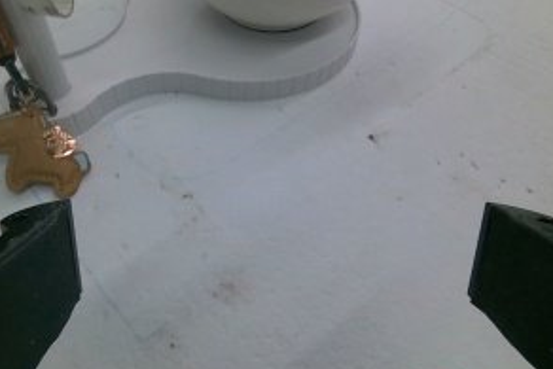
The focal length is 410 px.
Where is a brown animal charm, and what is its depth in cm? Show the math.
Location: (44, 161)
Edge pixels: (1, 116), (69, 195)
Size in the image = sqrt((69 - 1)**2 + (195 - 116)**2) = 104 px
Physical size ~ 5.5 cm
Depth = focal length * physical size / size in the image = 410 * 5.5 / 104 = 21.7 cm
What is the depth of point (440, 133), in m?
0.25
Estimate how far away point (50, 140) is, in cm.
21.6
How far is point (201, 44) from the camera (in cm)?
26.6
